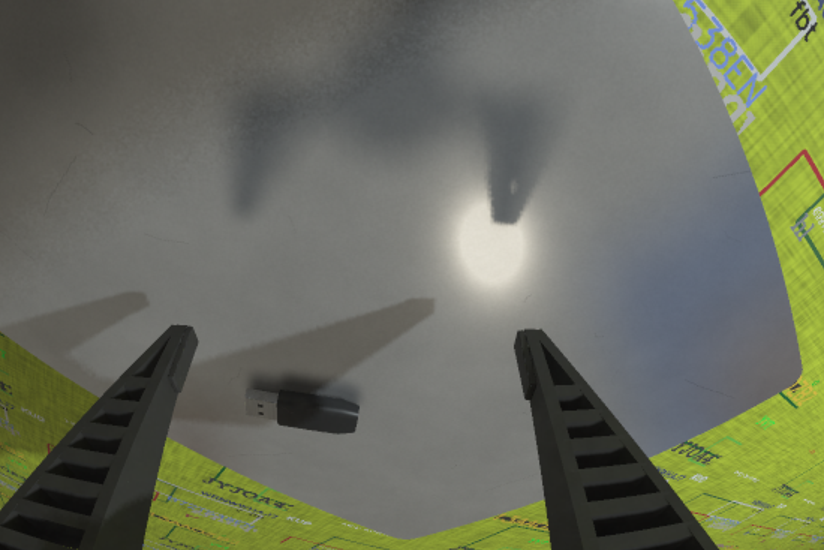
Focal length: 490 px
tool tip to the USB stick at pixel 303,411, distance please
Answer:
6.6 cm.
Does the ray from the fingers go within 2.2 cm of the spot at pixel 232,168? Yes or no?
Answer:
No.
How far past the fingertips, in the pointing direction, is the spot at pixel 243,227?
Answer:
2.6 cm.
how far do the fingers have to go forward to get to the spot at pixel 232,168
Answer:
2.5 cm.
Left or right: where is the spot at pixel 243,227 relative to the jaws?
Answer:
Left.
